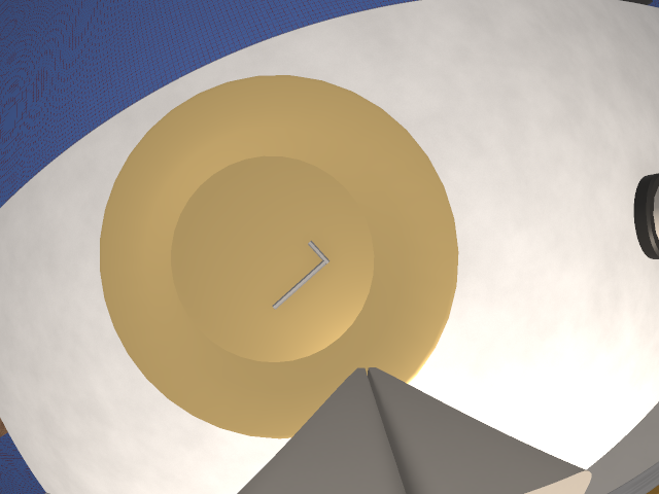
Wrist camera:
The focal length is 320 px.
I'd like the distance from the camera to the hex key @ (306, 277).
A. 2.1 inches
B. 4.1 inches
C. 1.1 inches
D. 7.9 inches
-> D.
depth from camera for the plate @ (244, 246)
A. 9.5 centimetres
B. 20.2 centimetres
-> B.
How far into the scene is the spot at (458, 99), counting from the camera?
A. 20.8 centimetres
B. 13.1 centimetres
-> A.
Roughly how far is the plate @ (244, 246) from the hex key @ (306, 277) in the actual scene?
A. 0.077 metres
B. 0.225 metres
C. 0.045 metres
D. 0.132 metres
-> C.
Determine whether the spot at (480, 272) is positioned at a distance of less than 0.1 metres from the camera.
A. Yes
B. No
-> B.
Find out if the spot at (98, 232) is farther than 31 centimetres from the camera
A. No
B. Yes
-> A.
